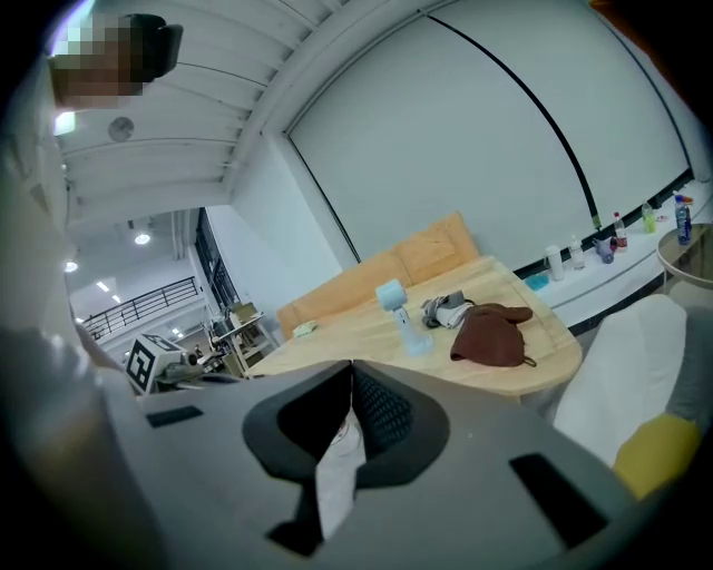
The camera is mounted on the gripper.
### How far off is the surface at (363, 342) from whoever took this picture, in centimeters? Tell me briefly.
The z-distance from the camera to the surface at (363, 342) is 58 cm.

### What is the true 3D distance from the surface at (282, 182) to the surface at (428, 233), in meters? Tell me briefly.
Going straight from the surface at (282, 182) to the surface at (428, 233) covers 1.32 m.

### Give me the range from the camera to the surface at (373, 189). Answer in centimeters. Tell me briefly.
Along the camera's viewing axis, the surface at (373, 189) is 120 cm out.

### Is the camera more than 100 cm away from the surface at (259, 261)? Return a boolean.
true

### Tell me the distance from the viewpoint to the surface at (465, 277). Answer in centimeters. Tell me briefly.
The estimated depth of the surface at (465, 277) from the camera is 62 cm.

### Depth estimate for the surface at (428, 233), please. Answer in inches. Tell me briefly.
Measured from the camera, the surface at (428, 233) is 34 in away.

